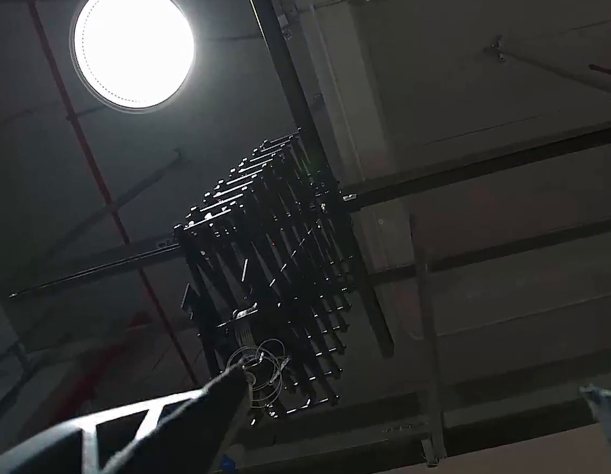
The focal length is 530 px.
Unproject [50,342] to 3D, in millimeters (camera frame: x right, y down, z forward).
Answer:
(-2021, 818, 4331)

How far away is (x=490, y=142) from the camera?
3.29m

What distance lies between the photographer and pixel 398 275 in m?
3.37

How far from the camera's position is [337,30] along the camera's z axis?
3.07m

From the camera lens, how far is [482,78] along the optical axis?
316.4 centimetres

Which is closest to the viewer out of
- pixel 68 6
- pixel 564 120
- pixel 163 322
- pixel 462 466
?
pixel 462 466

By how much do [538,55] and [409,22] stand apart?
0.83 meters

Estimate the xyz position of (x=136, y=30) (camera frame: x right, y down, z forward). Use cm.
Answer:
(-57.3, -68.1, 181.5)

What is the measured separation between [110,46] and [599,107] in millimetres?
2820

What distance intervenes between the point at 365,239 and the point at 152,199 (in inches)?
57.29

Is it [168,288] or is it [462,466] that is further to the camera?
[168,288]

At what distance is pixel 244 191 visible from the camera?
0.73m

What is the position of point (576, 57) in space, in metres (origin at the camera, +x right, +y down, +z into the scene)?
(1.643, -1.143, 3.013)

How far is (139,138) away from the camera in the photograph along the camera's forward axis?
3.59 meters

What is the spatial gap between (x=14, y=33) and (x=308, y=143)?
3.22 meters

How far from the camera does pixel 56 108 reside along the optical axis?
3629 millimetres

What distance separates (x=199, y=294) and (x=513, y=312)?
10.609 feet

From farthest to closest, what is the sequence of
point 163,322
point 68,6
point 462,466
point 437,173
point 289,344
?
point 163,322 > point 68,6 > point 462,466 > point 437,173 > point 289,344

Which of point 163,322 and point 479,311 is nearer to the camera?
point 479,311

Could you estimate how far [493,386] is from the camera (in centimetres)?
329.5

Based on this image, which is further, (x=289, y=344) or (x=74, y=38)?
(x=74, y=38)

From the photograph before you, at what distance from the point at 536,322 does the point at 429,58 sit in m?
1.93

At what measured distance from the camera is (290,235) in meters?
0.83
